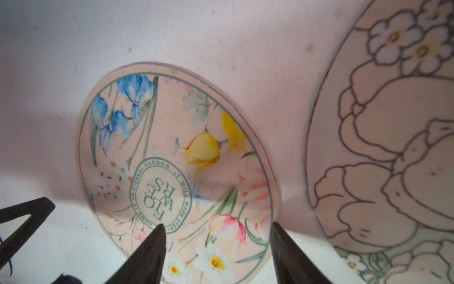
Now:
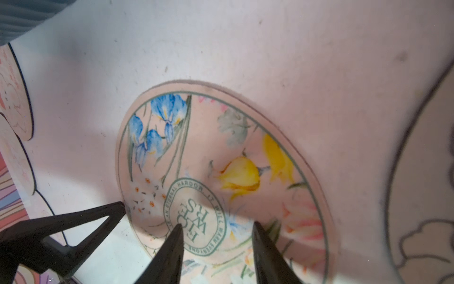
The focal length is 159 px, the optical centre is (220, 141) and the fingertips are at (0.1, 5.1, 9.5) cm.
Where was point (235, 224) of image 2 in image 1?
[200, 196]
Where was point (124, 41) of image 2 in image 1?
[83, 18]
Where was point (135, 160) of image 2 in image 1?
[99, 143]
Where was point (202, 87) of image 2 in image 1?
[169, 68]
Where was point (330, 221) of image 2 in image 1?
[273, 181]
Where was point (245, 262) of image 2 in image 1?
[209, 230]
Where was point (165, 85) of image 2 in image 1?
[131, 66]
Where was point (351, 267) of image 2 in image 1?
[287, 215]
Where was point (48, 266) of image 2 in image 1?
out of view
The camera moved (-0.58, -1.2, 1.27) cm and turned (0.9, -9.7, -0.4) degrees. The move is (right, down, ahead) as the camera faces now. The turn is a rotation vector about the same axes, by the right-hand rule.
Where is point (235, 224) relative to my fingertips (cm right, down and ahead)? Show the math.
Match in image 1: (200, 196)
Lens distortion: small
Corrected for the turn = (200, 196) rotated by (-0.9, 9.7, 0.4) degrees = (227, 198)
Disparity in y = 198 − 224 = -26 px
Pixels from centre = 198 − 141 = 57 px
Depth = (focal length × move down − pixels from centre × move ahead) / disparity = (159 × (-1.2) − 57 × 1.27) / (-26) = (-190.8 − 72.39) / (-26) = -263.19 / (-26) = 10.1 cm
Right of the camera ≈ 1.0 cm
Down from the camera ≈ 4.9 cm
Offset = (right, down, depth) − fingertips = (1.0, 4.9, 10.1) − (0.1, 5.1, 9.5) = (0.9, -0.2, 0.6) cm
Would closing now pinch that exact spot? maybe
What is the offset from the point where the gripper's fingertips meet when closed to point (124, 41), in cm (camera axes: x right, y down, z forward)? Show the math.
Match in image 1: (83, 18)
Lens distortion: small
Corrected for the turn = (83, 18) rotated by (-0.9, 9.7, 0.4) degrees = (126, 35)
Disparity in y = 35 − 41 = -6 px, too small to triangulate
Estimated depth ≈ 11.5 cm
Right of the camera ≈ -6.9 cm
Down from the camera ≈ -6.8 cm
Offset = (right, down, depth) − fingertips = (-6.9, -6.8, 11.5) − (0.1, 5.1, 9.5) = (-7.0, -11.9, 2.0) cm
Would closing now pinch that exact spot? no
